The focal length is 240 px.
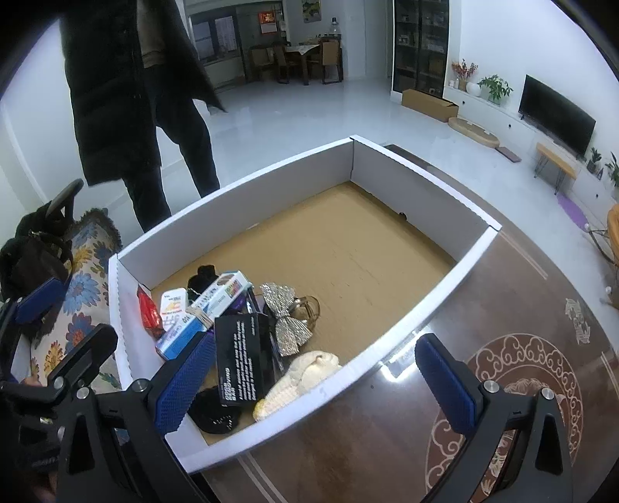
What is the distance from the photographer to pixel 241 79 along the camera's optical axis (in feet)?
11.31

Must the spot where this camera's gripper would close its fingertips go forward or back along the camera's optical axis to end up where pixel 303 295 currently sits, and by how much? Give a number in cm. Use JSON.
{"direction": "forward", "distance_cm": 15.8}

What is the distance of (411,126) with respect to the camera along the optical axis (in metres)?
2.04

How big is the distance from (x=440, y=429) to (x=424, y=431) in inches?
0.89

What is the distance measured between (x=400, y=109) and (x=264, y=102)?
1856mm

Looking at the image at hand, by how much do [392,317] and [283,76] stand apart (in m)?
4.61

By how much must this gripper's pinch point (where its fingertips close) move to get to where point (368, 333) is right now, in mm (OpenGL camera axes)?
(61, -41, -127)

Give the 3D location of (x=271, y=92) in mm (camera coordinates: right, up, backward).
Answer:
(-663, 2744, -3053)

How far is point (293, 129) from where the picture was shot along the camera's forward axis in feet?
6.83

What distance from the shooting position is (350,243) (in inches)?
12.94

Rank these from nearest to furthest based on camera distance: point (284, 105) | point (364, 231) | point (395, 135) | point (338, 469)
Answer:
point (338, 469) → point (364, 231) → point (395, 135) → point (284, 105)

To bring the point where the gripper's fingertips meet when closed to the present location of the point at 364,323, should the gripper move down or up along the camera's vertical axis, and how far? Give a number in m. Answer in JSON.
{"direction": "down", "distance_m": 0.031}

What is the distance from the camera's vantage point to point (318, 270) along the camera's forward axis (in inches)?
12.06

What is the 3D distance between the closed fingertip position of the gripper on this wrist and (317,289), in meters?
0.16

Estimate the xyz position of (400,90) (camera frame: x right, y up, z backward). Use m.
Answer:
(1.328, 2.617, -2.702)

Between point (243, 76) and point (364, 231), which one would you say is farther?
point (243, 76)

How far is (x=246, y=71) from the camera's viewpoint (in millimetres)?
3254

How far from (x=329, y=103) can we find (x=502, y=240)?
2937 mm

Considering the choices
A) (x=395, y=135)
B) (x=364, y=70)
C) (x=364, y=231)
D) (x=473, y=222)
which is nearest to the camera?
(x=473, y=222)

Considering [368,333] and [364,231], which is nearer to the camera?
[368,333]

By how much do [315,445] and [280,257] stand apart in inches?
9.45

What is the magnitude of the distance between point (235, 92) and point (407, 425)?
189.17 inches

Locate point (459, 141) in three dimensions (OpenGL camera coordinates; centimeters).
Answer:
(147.0, 123.7, -183.4)

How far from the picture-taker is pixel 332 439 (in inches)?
8.19

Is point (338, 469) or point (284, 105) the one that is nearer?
point (338, 469)

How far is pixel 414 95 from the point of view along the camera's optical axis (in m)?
2.21

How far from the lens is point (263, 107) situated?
2.62 meters
